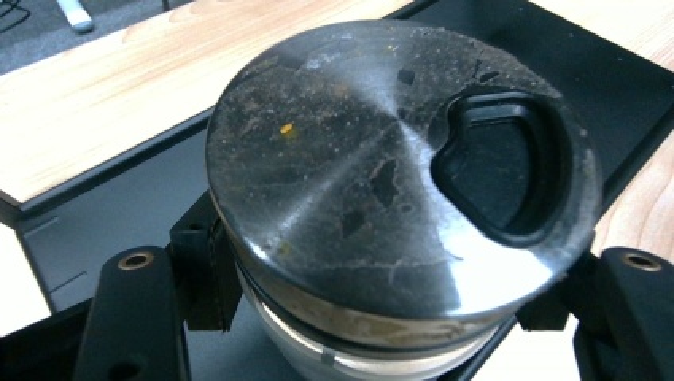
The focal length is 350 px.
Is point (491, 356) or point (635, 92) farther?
point (635, 92)

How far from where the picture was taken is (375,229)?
61 mm

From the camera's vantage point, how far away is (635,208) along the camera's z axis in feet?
0.718

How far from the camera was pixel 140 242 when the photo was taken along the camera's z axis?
194mm

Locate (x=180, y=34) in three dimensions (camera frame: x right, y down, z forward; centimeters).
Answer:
(-13.8, -13.9, 30.5)

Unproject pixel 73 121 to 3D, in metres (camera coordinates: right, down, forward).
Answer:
(-0.187, -0.049, 0.244)

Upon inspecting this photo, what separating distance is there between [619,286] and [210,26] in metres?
0.345

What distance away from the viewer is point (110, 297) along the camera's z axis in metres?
0.063

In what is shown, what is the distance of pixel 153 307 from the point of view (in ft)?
0.198

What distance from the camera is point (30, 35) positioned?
4.595 feet

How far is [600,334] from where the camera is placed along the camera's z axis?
6.8 cm

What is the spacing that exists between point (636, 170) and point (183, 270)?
27.9 cm

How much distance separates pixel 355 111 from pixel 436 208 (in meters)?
0.026

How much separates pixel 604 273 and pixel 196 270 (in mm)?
86

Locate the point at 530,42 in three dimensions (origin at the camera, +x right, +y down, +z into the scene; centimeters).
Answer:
(16.8, -12.8, 29.5)

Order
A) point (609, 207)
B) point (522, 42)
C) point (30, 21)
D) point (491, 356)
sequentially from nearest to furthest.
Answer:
point (491, 356), point (609, 207), point (522, 42), point (30, 21)

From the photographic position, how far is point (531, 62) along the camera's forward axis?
0.916 feet

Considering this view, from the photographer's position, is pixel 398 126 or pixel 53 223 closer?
pixel 398 126

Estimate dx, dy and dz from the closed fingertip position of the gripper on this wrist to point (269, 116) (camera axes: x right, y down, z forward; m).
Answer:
(-0.025, -0.022, -0.040)

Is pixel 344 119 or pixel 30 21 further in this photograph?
pixel 30 21

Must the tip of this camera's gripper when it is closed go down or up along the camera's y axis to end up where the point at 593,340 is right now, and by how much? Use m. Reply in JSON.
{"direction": "down", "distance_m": 0.024}

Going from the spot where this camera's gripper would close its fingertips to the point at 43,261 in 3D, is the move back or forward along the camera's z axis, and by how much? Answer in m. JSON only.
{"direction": "forward", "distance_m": 0.073}

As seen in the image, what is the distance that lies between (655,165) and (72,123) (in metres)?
0.412

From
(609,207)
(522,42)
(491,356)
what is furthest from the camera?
(522,42)

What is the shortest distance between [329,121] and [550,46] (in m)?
0.308

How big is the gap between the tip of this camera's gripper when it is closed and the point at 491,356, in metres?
0.114

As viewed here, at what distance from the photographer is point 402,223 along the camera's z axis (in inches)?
2.41
